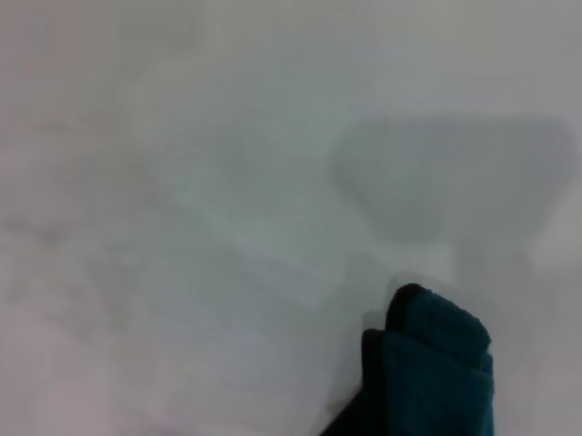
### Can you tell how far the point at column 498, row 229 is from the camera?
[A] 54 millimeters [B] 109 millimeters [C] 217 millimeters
[C] 217 millimeters

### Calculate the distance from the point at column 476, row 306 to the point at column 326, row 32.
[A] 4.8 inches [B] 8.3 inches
[A] 4.8 inches

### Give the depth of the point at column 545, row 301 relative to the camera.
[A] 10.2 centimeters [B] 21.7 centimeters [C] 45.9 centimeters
[B] 21.7 centimeters

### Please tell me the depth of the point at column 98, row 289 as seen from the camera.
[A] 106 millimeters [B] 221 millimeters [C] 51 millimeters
[B] 221 millimeters

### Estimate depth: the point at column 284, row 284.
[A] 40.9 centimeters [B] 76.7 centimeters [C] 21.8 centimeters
[C] 21.8 centimeters

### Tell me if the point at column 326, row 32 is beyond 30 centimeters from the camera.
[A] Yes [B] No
[B] No

